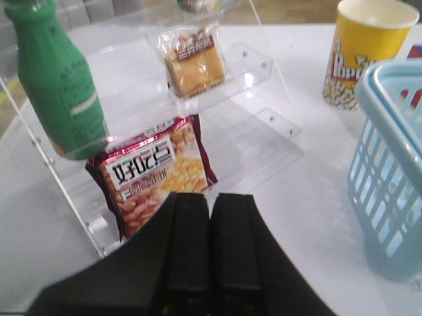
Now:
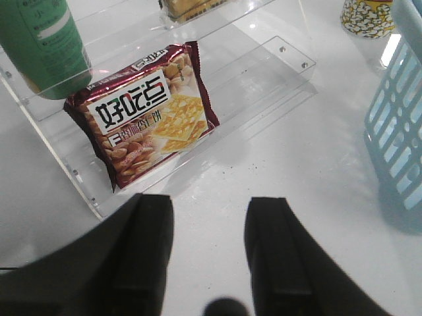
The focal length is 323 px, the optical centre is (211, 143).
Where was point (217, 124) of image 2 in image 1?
[216, 181]
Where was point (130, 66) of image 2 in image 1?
[143, 134]
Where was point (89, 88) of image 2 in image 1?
[107, 151]
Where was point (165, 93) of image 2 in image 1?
[170, 155]
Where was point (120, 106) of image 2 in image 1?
[133, 166]
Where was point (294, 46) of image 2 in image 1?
[282, 116]
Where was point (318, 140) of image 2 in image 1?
[306, 197]
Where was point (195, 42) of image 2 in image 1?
[197, 115]
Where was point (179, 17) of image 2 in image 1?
[184, 95]
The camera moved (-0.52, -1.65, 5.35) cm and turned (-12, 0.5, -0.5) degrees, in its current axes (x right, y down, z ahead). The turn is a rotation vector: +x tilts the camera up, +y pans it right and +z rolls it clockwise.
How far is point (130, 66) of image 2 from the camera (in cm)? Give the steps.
In image 1: (143, 134)
Lens distortion: small
With the camera's turn undone = (143, 134) rotated by (12, -0.5, 0.5) degrees = (138, 64)
Disparity in x = 138 - 130 = 8 px, too small to triangulate
Depth ≈ 32.5 cm
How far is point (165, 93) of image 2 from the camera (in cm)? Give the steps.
In image 1: (170, 155)
Lens distortion: small
With the camera's turn undone = (170, 155) rotated by (12, -0.5, 0.5) degrees = (167, 86)
Disparity in y = 86 - 93 = -7 px, too small to triangulate
Depth ≈ 33.2 cm
